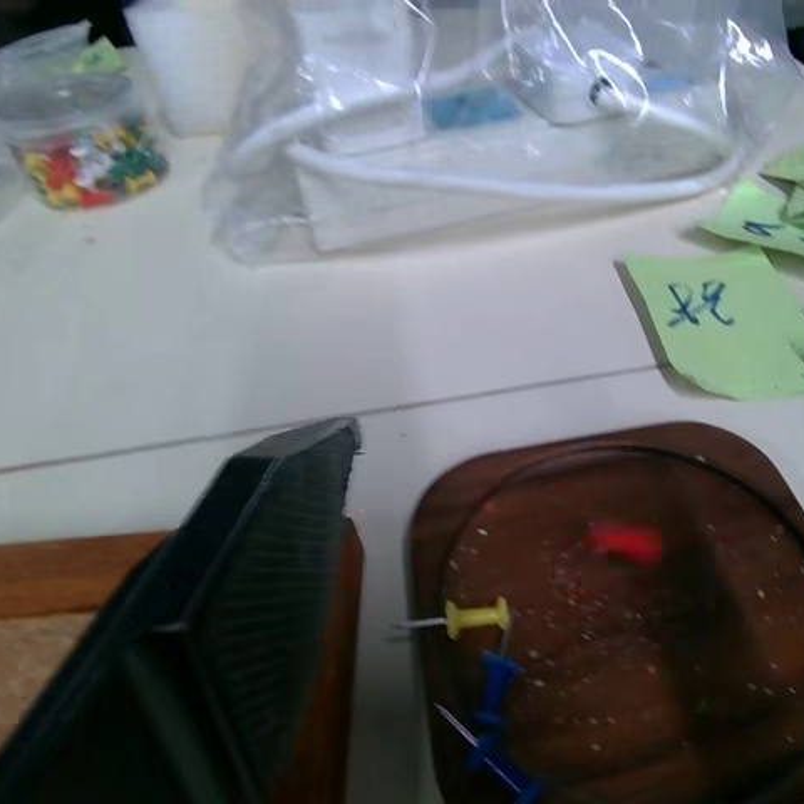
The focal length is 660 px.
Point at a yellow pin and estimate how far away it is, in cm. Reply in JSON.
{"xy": [476, 620], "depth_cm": 13.9}
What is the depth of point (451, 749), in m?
0.122
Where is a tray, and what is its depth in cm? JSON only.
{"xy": [754, 737], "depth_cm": 12.2}
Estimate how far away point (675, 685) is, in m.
0.129
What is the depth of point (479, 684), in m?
0.130
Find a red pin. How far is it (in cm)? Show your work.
Pixel: (625, 538)
Endpoints: (589, 539), (661, 547)
Span in the image = √((661 − 589)² + (547 − 539)²) = 72 px
Real span ≈ 1.6 cm
Depth = focal length × real span / span in the image = 660 × 1.6 / 72 = 14.7 cm
